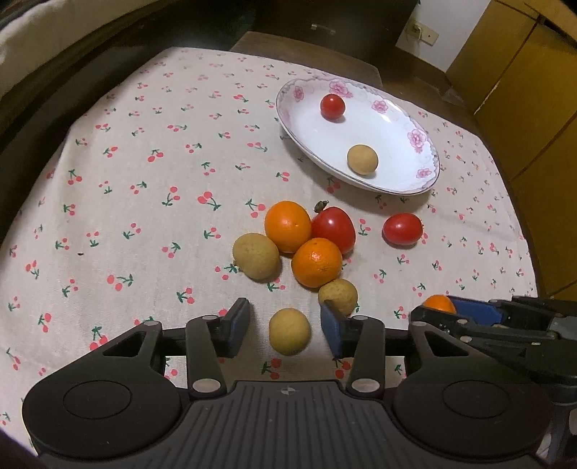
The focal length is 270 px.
Q: Is the tomato at pixel (403, 228) the wrong answer to 'which is more to the right in this image, the tomato at pixel (403, 228) or the small tan fruit at pixel (255, 253)?'
A: no
Q: If this photo were mirrored by mistake, on which side of the tomato at pixel (403, 228) would the small tan fruit at pixel (255, 253) appear, left or right?
A: right
Q: Is there more horizontal room between the cloth at pixel (125, 232) and the left edge of the photo than between it and the right edge?
A: no
